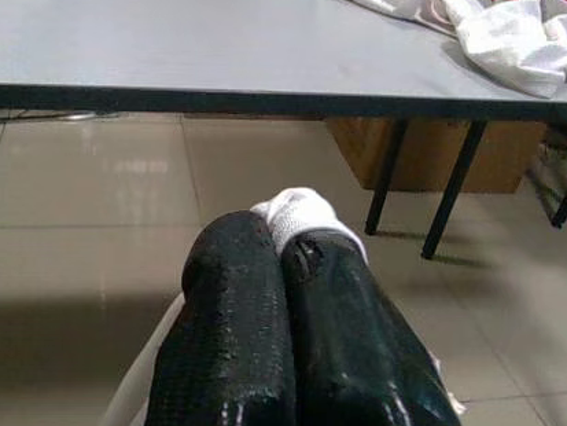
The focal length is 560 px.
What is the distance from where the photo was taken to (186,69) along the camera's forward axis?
35.8cm

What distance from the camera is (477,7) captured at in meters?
0.50

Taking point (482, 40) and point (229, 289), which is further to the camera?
point (482, 40)

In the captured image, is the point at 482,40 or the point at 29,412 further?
the point at 29,412

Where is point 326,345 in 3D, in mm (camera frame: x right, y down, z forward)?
(5, 15, 64)

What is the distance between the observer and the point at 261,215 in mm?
96

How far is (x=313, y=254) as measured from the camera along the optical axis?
0.08 m

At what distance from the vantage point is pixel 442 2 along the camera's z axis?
51.3 centimetres

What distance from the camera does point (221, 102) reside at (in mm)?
341

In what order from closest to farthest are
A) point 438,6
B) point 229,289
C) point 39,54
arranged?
point 229,289 < point 39,54 < point 438,6

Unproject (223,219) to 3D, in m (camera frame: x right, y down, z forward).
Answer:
(-0.010, 0.001, 0.090)

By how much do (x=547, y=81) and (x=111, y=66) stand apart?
301 mm

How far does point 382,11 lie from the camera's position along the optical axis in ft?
1.77

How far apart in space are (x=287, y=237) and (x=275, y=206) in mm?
12

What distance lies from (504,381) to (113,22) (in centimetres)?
102.0

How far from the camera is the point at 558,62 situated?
1.390ft

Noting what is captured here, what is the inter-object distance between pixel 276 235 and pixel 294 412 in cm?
3.3

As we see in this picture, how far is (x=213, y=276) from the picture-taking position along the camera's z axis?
73 mm

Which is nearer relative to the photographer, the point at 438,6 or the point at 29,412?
the point at 438,6

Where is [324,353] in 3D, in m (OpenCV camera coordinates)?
(0.004, 0.016, 0.063)

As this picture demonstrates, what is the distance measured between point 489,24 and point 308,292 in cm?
45.0

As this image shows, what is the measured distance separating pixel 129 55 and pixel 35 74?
0.07 meters

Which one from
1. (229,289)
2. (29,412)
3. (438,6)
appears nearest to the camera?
(229,289)
